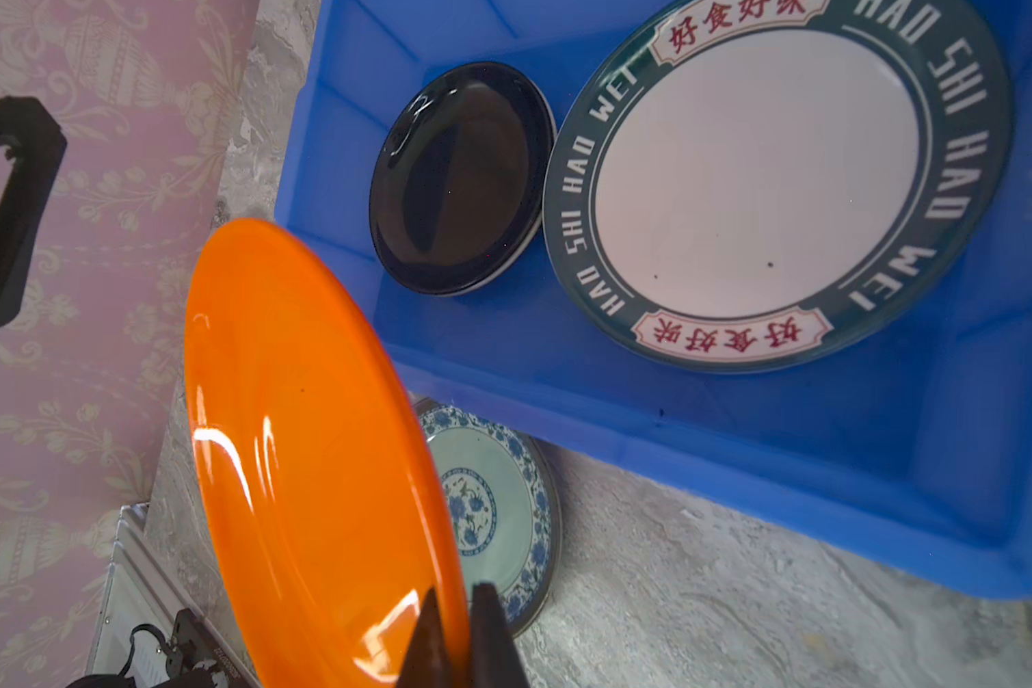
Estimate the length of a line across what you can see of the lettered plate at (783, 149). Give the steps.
Actual span ≈ 17.9 cm
Edges: (644, 25), (918, 298)
Apparent span = √((918 − 644)² + (298 − 25)²) = 387 px
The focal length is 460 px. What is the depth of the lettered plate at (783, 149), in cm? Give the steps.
Depth = focal length × actual span / apparent span = 460 × 17.9 / 387 = 21.3 cm
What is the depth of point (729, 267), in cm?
22.3
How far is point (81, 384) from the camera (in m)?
0.58
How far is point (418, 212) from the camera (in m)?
0.33
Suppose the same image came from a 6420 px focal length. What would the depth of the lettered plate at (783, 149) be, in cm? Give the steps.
Depth = focal length × actual span / apparent span = 6420 × 17.9 / 387 = 296.9 cm
